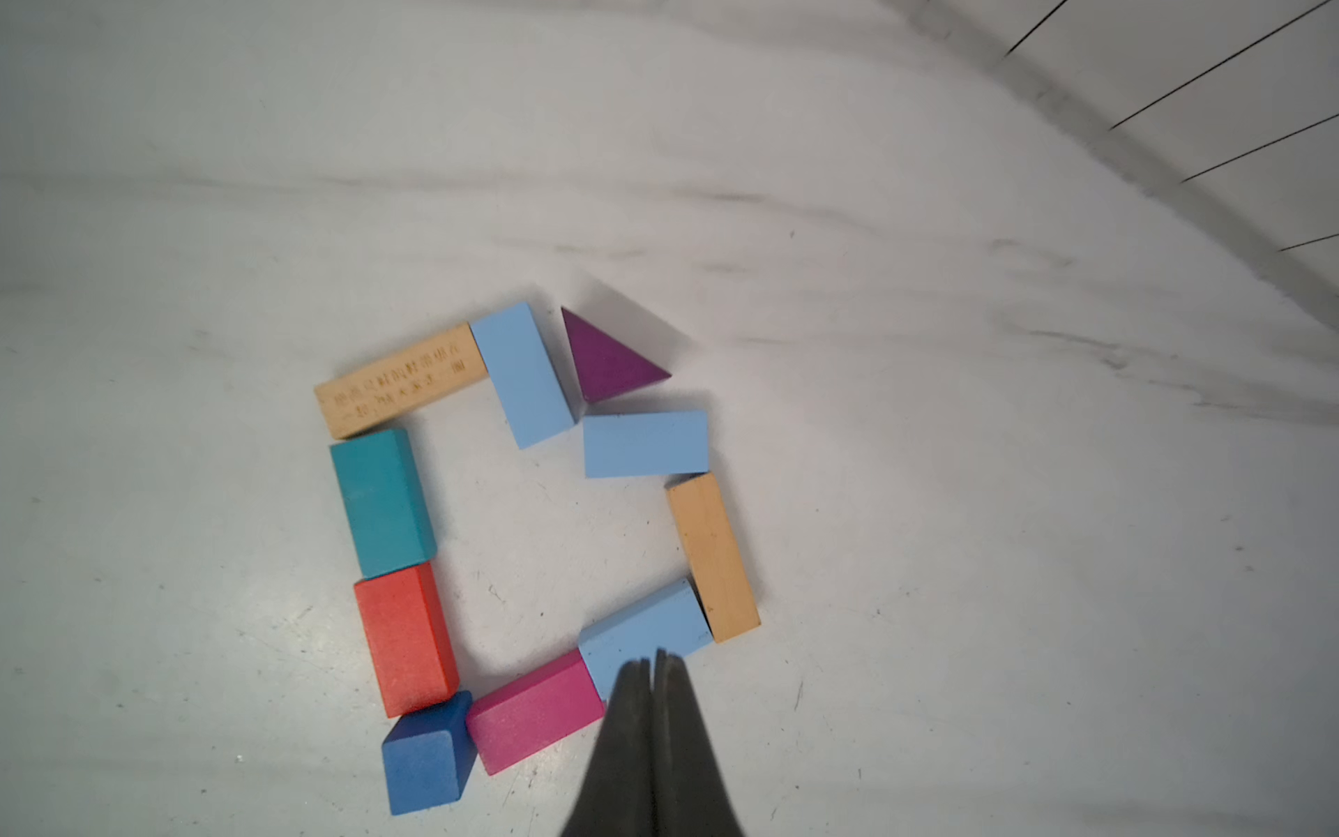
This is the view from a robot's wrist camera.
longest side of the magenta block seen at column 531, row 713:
6 cm
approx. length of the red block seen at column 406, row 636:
6 cm
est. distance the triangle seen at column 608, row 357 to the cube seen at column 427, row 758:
17 cm
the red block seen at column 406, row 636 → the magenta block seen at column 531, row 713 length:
7 cm
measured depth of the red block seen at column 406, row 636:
21 cm
